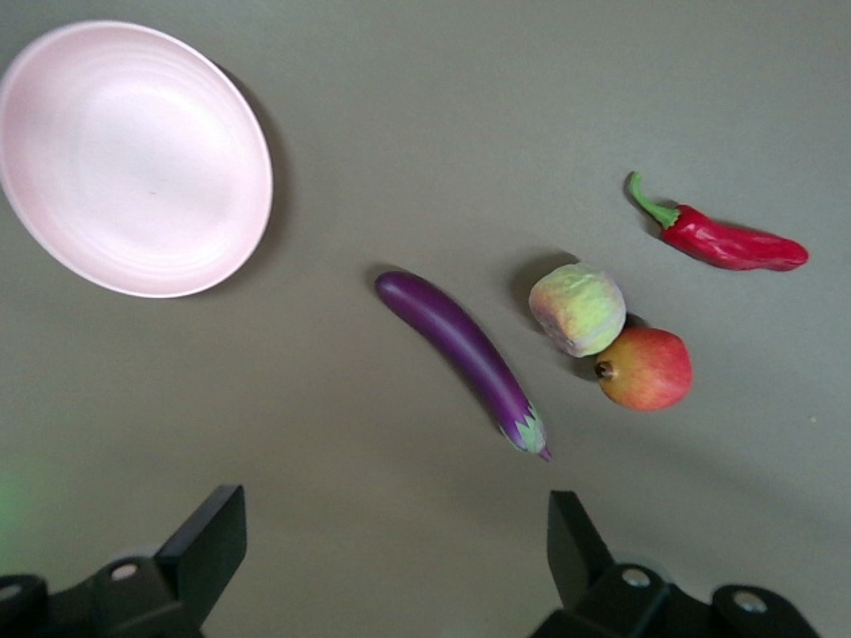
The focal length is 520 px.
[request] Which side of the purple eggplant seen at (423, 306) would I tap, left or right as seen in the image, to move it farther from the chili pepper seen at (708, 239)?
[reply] right
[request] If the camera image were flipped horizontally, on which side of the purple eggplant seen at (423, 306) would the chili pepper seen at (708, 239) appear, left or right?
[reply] left
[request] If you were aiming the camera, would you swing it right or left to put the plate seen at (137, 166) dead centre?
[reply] left
